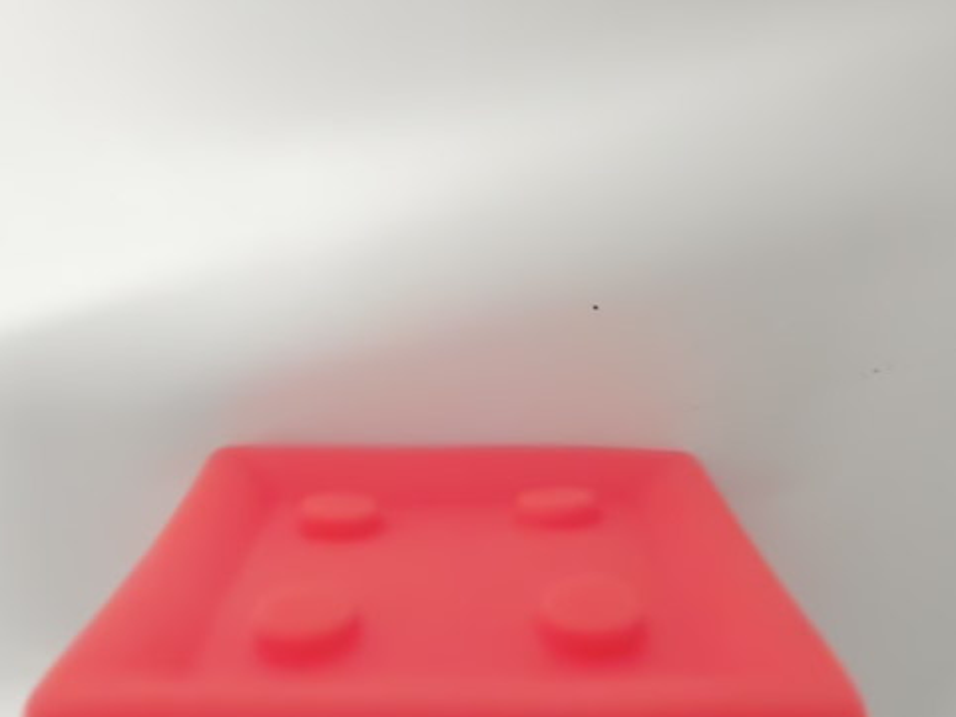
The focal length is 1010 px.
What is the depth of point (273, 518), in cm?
9.9
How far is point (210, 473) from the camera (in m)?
0.10
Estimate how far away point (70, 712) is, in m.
0.07
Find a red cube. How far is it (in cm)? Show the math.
Pixel: (457, 684)
Edge pixels: (42, 685), (849, 685)
Apparent size = 849 − 42 = 807 px
Real size ≈ 5.6 cm
Depth = focal length × real size ÷ apparent size = 1010 × 5.6 ÷ 807 = 7.0 cm
